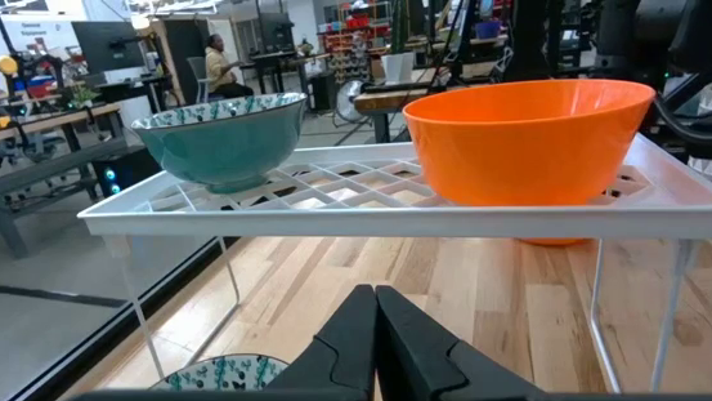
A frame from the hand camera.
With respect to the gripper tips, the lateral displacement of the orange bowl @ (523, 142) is 68 mm right.
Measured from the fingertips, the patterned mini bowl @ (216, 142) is 187 mm away.
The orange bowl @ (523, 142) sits 180 mm from the camera.
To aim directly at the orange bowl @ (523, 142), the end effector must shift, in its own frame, up.
